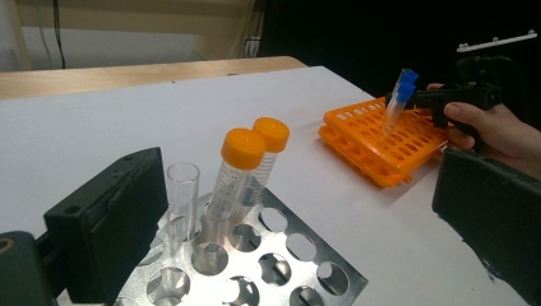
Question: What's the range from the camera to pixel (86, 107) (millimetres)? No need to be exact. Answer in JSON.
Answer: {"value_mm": 321}

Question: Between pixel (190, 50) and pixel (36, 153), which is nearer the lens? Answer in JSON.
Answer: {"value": "pixel (36, 153)"}

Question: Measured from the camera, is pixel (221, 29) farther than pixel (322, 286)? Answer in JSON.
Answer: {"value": true}

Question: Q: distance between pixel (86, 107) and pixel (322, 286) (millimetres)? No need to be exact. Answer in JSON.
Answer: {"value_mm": 323}

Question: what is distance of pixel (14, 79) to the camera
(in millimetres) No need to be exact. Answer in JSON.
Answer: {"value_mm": 356}

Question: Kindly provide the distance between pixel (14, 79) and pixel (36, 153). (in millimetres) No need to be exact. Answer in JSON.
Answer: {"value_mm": 184}

